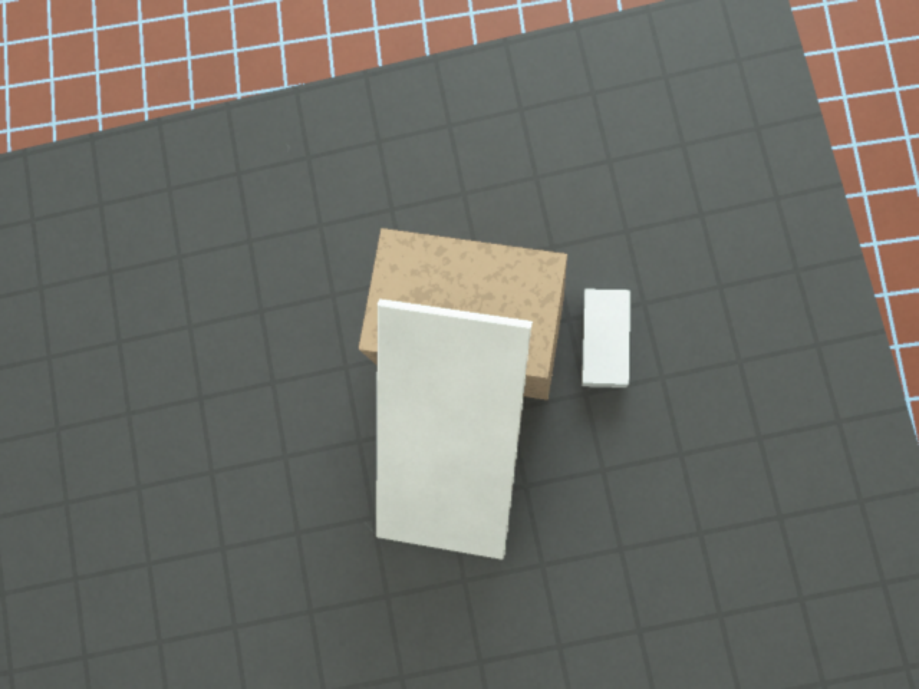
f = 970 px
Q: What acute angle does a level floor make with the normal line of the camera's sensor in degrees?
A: 79
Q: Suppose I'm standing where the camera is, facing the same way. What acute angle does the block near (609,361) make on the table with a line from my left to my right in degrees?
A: 87
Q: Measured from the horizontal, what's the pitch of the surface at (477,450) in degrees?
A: 45
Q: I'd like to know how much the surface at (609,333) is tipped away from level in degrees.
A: 0
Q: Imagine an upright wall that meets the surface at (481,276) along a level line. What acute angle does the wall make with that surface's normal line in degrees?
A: 0
